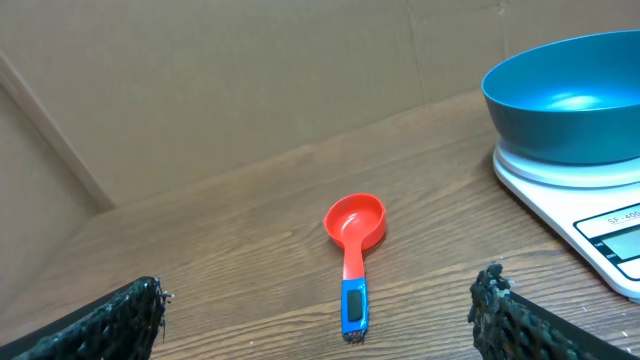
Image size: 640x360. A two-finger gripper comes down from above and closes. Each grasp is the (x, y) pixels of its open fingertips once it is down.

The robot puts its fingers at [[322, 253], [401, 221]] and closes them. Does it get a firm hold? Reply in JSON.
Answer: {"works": true}

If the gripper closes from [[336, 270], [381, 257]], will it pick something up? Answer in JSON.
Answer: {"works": true}

